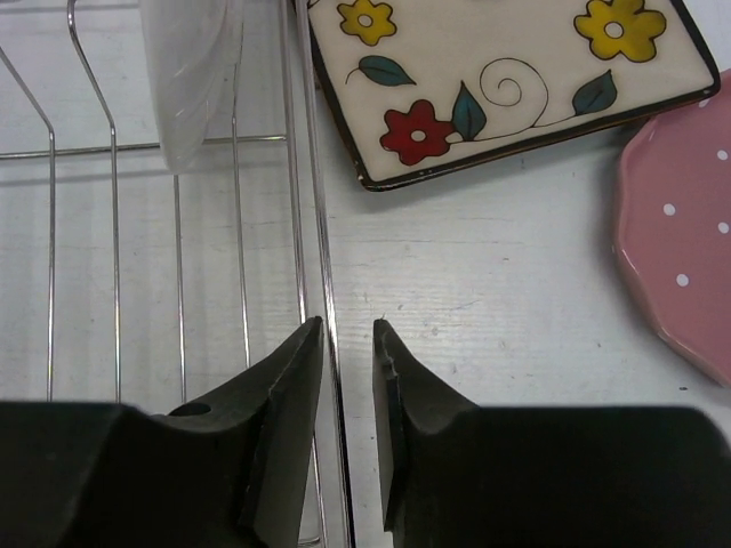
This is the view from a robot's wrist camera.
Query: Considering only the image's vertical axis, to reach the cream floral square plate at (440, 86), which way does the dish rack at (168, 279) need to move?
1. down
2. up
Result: 2
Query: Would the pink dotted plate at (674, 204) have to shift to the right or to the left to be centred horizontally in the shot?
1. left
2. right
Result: 1
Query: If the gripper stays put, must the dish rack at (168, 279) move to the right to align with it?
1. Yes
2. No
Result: 1
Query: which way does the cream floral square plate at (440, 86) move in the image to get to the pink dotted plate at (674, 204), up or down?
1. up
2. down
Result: 2
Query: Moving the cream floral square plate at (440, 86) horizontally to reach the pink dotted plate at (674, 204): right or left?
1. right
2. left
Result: 1
